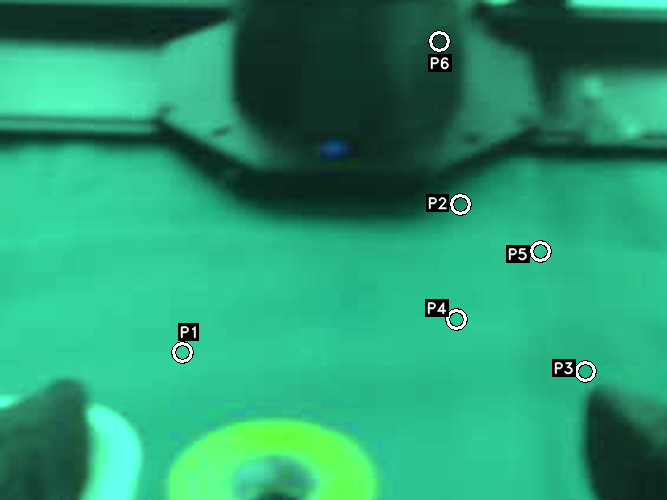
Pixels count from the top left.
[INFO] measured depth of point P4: 68.2 cm.
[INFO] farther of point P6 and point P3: Point P6.
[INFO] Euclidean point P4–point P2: 10.5 cm.
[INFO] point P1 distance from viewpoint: 65.4 cm.
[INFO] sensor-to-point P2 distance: 77.0 cm.
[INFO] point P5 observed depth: 73.6 cm.
